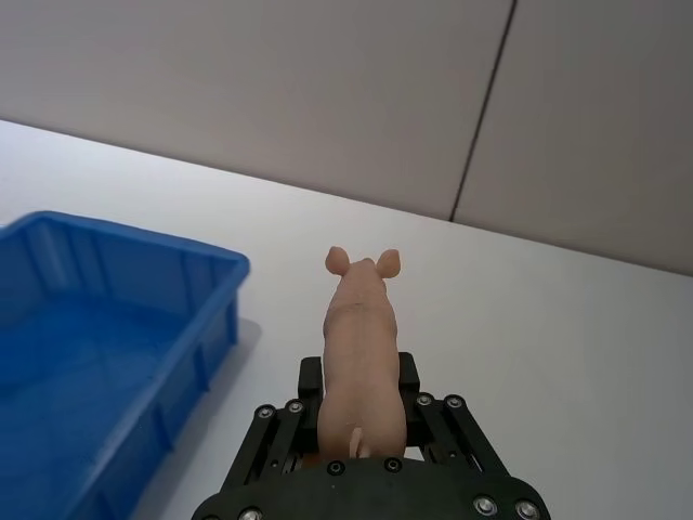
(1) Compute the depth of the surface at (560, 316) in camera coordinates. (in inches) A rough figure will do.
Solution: It's about 16 inches away.
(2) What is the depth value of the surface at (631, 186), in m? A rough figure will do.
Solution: About 0.45 metres from the camera.
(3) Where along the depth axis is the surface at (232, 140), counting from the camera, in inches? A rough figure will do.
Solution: Roughly 22 inches from the viewpoint.
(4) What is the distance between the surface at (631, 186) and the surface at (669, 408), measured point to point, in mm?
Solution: 237 millimetres or so.
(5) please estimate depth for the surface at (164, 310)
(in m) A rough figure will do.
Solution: 0.34 metres, roughly.
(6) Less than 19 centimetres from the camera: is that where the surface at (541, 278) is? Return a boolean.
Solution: false
